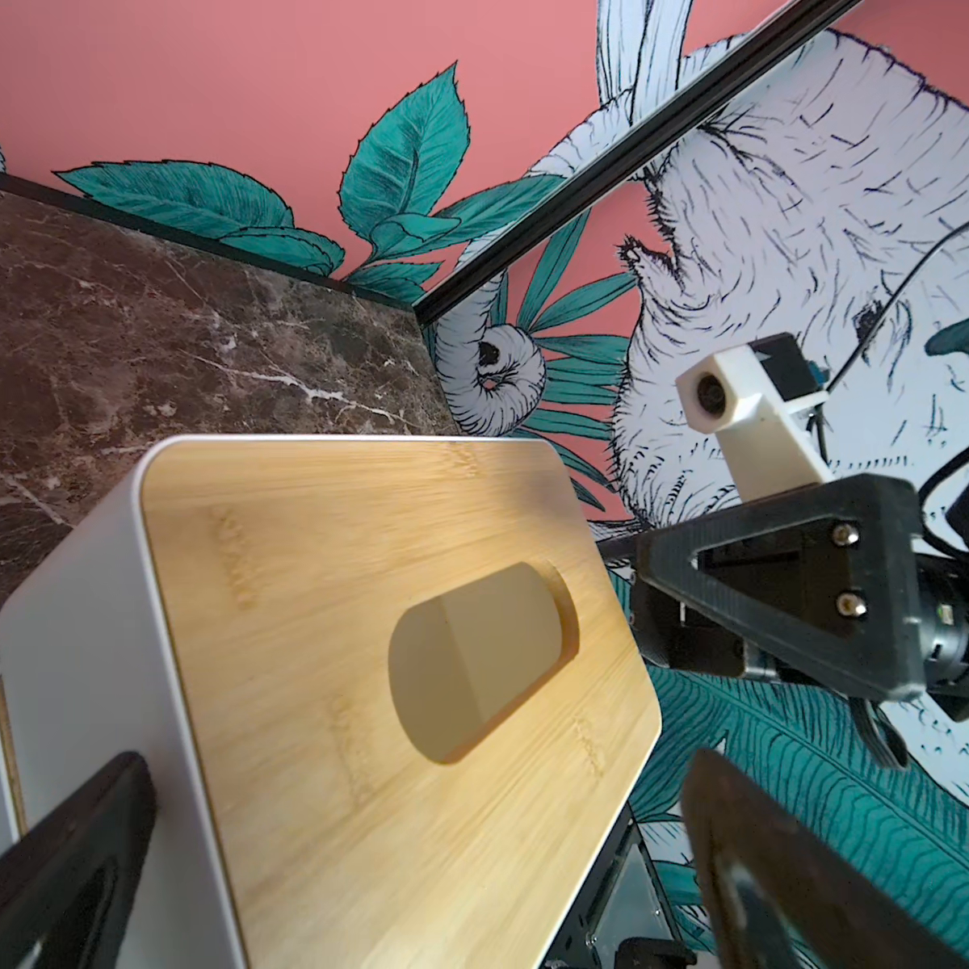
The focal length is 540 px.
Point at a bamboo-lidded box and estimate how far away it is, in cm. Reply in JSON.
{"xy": [331, 620], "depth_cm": 12.1}
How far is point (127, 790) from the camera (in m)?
0.09
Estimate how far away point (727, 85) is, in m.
0.63
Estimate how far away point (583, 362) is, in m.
0.76
